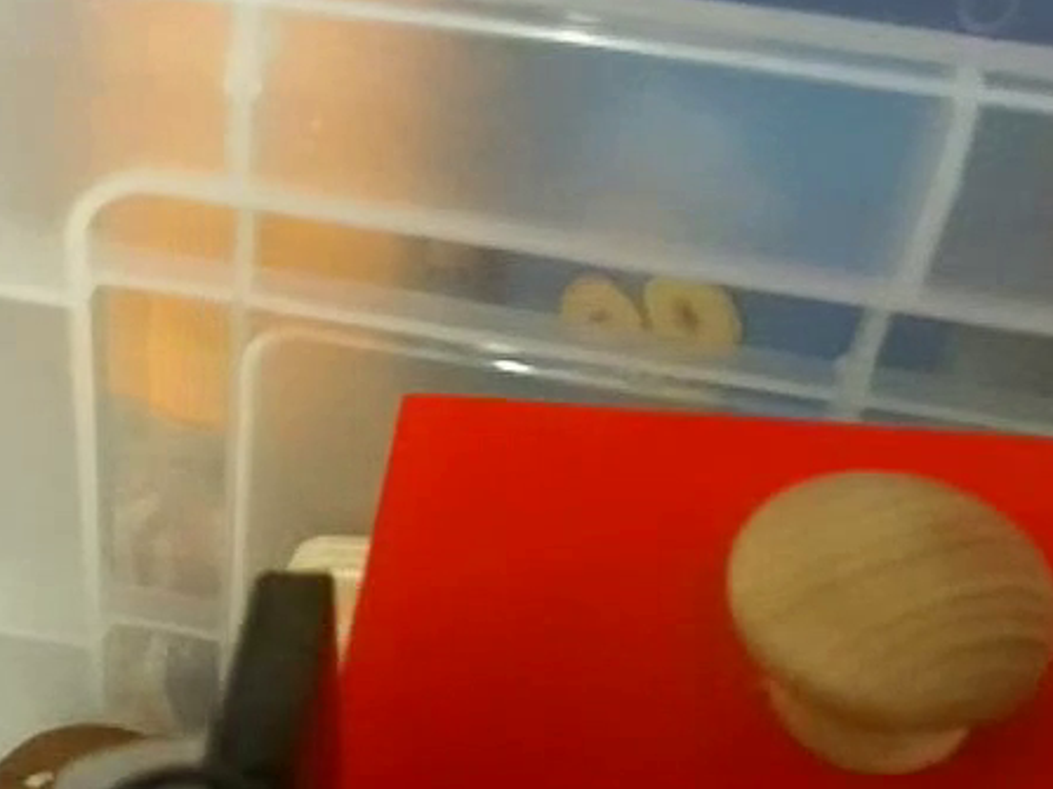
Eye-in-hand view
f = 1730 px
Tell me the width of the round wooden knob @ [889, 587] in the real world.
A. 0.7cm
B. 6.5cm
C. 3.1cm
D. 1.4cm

C. 3.1cm

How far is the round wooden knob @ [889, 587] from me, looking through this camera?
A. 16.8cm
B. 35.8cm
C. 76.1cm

A. 16.8cm

